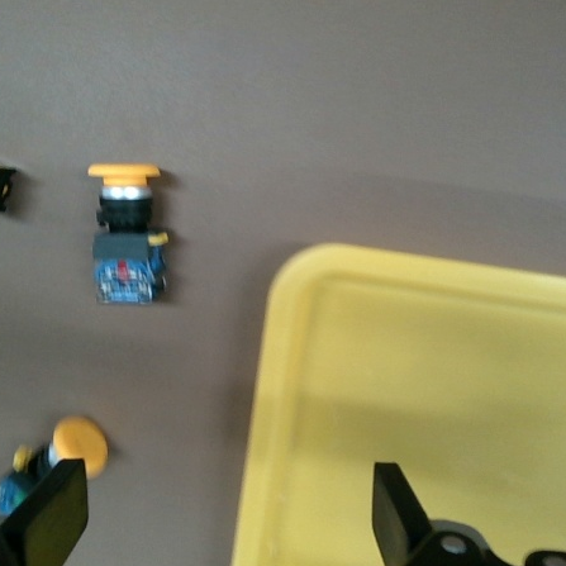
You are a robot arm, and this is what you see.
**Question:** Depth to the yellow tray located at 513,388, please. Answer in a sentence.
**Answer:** As far as I can tell, the yellow tray is 29.7 cm from the camera.

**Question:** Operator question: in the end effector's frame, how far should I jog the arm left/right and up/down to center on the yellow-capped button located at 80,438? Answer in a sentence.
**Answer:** In the gripper frame, pointing the fingers straight at the yellow-capped button located at 80,438 calls for a shift of 10.8 cm left and 4.9 cm down.

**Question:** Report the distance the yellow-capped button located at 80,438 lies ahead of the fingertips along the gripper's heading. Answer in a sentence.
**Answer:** In the gripper's forward direction, the gap from the tips to the yellow-capped button located at 80,438 measures 14.5 cm.

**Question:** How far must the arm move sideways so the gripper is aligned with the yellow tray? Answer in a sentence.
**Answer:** Centering the tool tip on the yellow tray calls for a sideways translation of 16.2 cm right.

